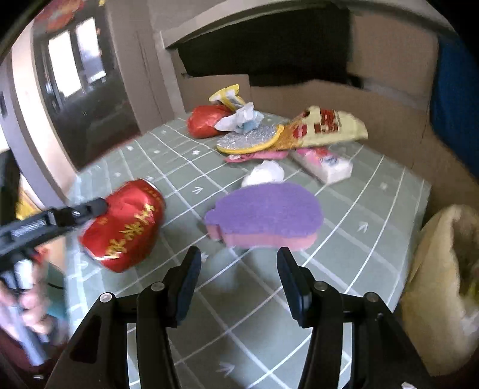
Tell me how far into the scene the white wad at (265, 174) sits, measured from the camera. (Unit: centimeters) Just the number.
20.2
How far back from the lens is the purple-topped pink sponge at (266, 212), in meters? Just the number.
0.158
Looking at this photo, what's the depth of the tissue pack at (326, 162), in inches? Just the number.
8.7
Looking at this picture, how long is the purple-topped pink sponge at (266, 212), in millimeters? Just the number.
104
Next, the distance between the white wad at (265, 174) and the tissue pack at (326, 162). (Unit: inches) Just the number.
3.6
